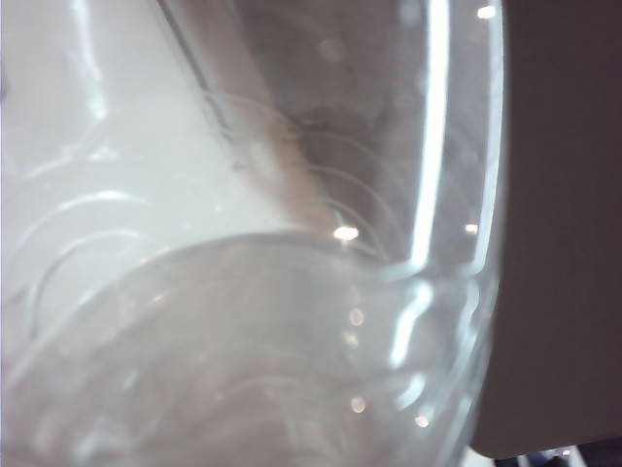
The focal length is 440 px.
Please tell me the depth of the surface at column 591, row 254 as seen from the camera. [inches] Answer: ~15 inches
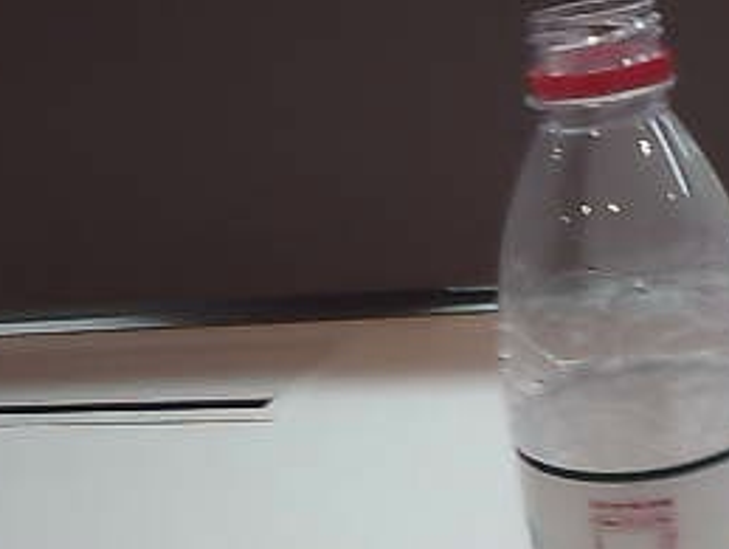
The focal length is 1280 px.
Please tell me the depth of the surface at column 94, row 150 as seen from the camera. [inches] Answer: ~32 inches
